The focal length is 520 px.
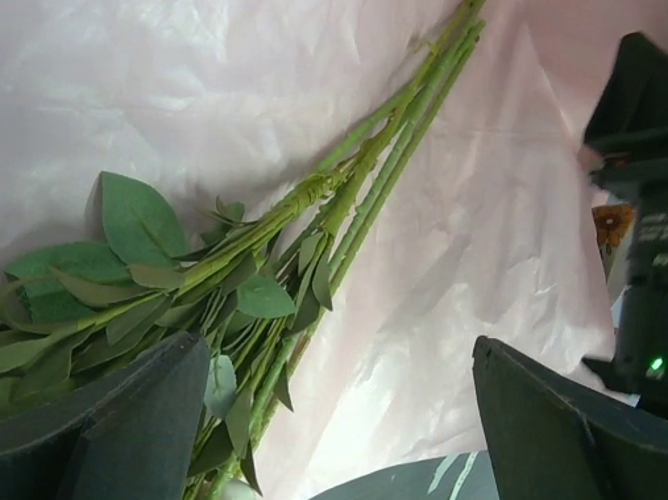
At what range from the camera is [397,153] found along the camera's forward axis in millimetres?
315

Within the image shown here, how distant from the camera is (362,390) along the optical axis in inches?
14.75

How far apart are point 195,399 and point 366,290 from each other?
0.720 feet

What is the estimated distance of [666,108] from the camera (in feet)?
0.886

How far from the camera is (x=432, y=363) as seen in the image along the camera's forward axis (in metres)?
0.401

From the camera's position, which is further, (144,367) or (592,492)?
(144,367)

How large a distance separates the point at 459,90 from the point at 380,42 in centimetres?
9.9

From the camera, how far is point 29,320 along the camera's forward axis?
168 mm

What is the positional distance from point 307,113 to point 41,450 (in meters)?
0.216

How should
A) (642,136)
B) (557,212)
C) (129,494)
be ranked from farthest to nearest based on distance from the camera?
(557,212), (642,136), (129,494)

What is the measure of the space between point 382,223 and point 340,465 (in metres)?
0.185

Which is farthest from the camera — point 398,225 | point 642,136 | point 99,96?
point 398,225

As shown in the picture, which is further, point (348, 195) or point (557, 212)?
point (557, 212)

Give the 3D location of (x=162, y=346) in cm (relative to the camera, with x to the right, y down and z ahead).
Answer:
(-4.2, 2.4, 12.7)

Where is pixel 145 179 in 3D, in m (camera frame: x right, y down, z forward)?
(-0.074, -0.028, 0.208)

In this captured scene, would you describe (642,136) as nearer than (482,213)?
Yes

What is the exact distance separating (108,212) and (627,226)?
0.471 metres

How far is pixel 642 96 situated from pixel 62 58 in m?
0.284

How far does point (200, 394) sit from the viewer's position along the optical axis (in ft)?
0.462

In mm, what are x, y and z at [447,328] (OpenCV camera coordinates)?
(89, 62, 402)

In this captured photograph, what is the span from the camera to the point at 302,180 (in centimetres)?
26.2

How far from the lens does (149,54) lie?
0.642ft

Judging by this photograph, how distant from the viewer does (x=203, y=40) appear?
0.209m
